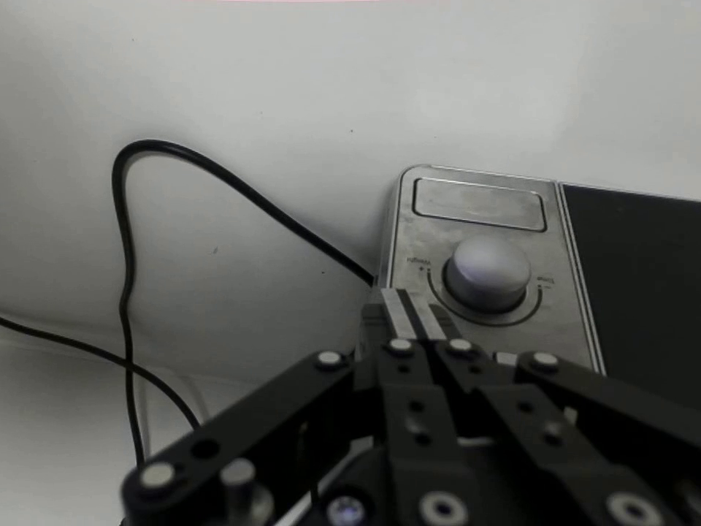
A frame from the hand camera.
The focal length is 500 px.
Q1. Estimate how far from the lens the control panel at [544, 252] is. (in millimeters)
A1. 226 mm from the camera.

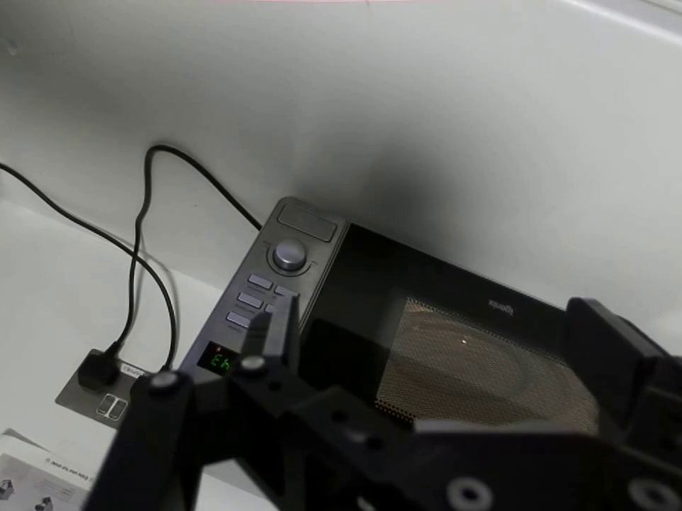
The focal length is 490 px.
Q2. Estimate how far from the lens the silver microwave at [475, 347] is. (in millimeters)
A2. 470 mm from the camera.

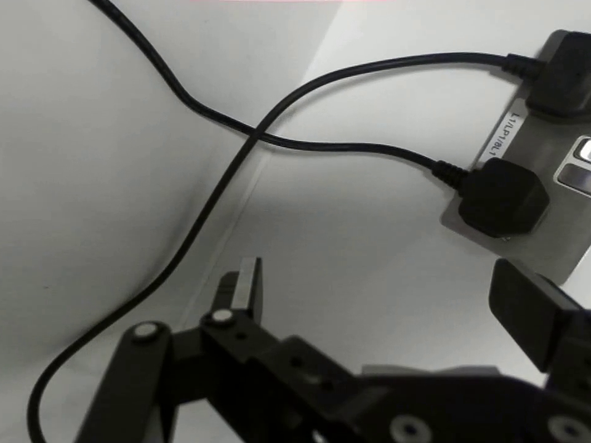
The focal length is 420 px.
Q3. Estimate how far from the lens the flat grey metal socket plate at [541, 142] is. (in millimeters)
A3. 274 mm from the camera.

